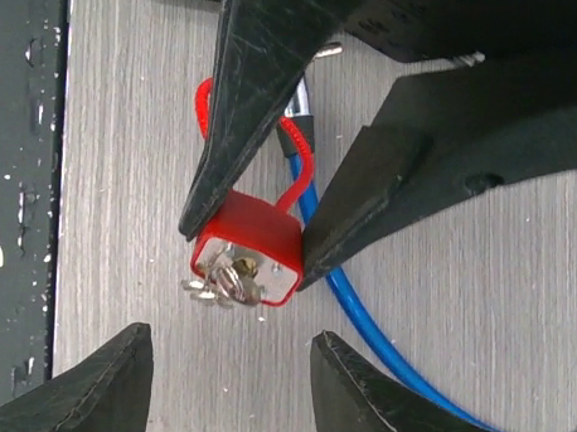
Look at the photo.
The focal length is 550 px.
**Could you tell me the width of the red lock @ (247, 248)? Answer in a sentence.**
A gripper closing on the red lock @ (247, 248) needs an opening of about 3.4 cm.

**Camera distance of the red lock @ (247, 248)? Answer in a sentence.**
From the lens, the red lock @ (247, 248) is about 16.4 cm away.

